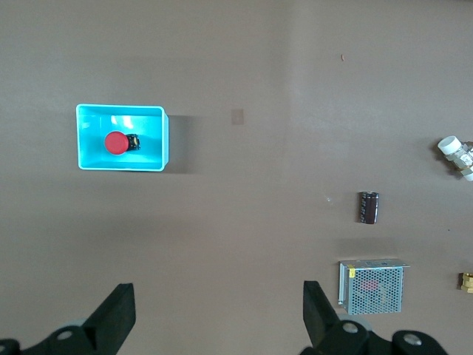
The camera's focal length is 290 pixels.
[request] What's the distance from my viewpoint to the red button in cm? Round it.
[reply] 46
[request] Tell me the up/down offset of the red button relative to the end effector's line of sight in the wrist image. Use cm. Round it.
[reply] up 10
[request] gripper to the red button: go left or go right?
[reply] left
